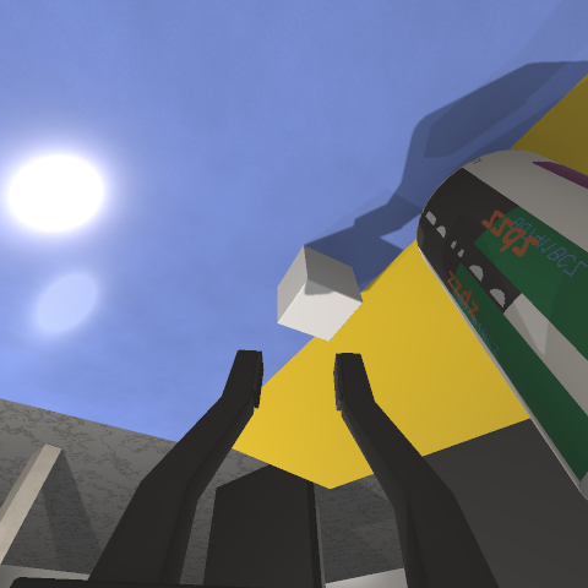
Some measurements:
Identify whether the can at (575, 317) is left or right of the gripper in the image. Right.
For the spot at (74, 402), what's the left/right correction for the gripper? Left by 18.0 centimetres.
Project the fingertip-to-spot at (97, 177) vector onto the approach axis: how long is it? About 6.0 centimetres.
